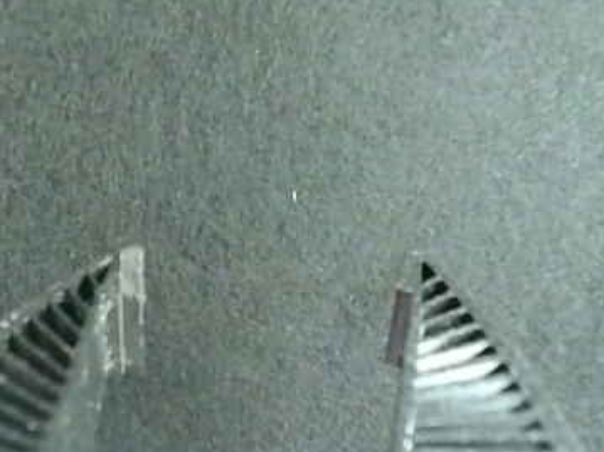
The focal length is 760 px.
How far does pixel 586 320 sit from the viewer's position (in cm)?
17.1

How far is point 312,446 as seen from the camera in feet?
0.511

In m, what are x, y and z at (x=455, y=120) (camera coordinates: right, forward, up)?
(0.033, 0.169, 0.023)

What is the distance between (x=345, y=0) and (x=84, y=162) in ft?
0.218

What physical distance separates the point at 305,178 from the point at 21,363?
0.078 metres

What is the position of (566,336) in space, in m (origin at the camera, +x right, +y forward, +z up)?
(0.054, 0.170, -0.023)

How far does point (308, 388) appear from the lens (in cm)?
15.6

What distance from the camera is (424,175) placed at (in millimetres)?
166

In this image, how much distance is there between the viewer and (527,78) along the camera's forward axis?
0.569 feet

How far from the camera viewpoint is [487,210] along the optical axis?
0.553ft

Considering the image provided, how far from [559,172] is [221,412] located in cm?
8.8

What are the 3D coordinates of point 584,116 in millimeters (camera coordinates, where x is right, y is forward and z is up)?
(61, 176, 24)

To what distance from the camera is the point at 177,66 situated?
156 mm

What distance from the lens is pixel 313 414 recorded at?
0.156 m

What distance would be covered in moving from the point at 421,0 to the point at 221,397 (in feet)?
0.311

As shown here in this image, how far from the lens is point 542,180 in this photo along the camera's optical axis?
17.2 cm

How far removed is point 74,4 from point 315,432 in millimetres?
100

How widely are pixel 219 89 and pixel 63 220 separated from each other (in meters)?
0.042
